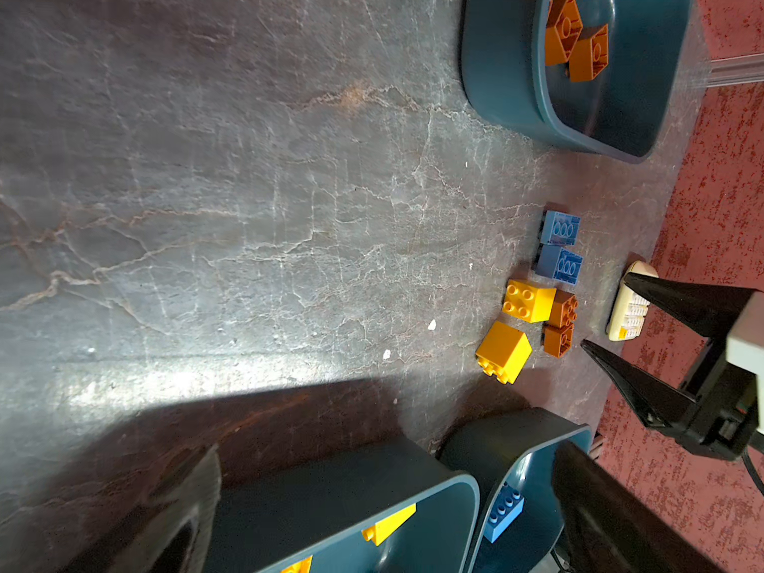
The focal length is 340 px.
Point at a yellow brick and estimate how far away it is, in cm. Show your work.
Position in the image: (502, 352)
Opposite edges: (490, 375), (517, 329)
Apparent size = sqrt((517 - 490)^2 + (375 - 329)^2) = 53 px
True size ≈ 4.7 cm
Depth = focal length * true size / apparent size = 340 * 4.7 / 53 = 30.2 cm
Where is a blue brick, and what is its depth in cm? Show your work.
Position in the image: (508, 504)
Opposite edges: (489, 541), (516, 490)
Apparent size = sqrt((516 - 489)^2 + (541 - 490)^2) = 58 px
True size ≈ 6.3 cm
Depth = focal length * true size / apparent size = 340 * 6.3 / 58 = 36.9 cm
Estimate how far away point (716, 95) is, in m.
0.666
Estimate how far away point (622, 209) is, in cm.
49.7
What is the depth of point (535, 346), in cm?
41.3
